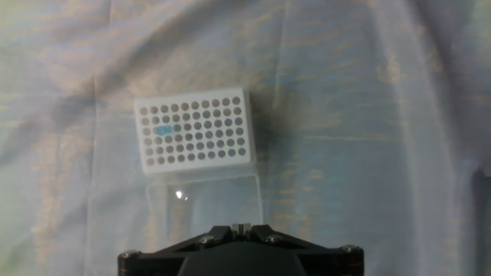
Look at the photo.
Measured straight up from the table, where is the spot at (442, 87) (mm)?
0 mm
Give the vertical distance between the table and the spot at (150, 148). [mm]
56 mm
